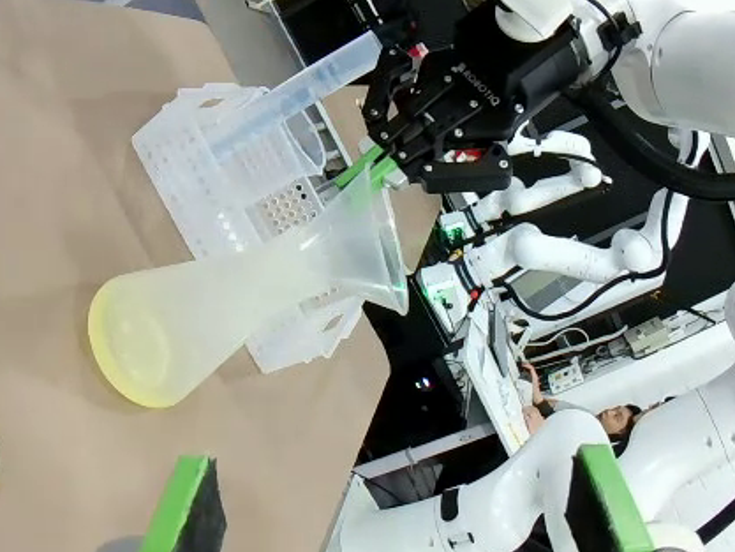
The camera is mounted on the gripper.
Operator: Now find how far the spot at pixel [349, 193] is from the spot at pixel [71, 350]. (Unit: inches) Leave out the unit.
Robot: 8.5
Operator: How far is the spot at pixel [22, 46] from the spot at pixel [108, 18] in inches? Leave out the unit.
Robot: 7.0
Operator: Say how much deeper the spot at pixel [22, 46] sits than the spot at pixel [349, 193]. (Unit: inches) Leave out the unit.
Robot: 2.9
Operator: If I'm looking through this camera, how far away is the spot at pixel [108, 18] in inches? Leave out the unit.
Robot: 24.6
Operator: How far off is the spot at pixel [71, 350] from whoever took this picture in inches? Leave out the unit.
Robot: 15.8
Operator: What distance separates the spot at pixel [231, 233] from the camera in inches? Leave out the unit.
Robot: 22.8
